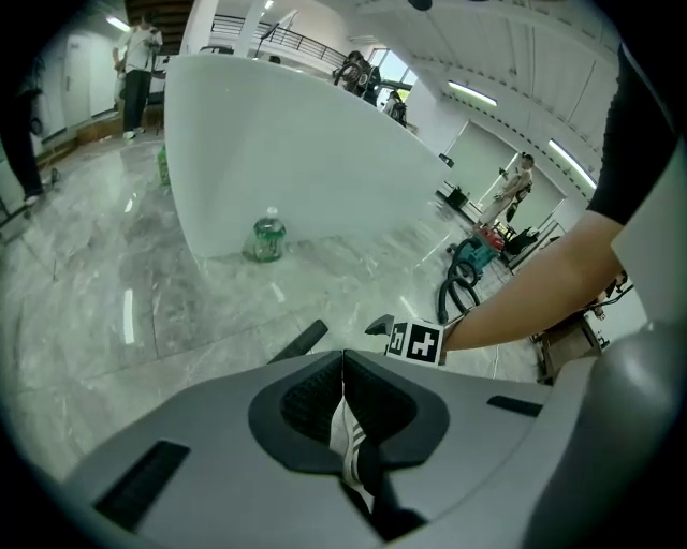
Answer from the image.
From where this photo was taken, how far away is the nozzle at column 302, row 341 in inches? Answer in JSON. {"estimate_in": 17.3}
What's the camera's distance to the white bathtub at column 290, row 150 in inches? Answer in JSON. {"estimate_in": 14.9}
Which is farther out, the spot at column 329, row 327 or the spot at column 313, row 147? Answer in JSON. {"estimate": "spot at column 329, row 327"}
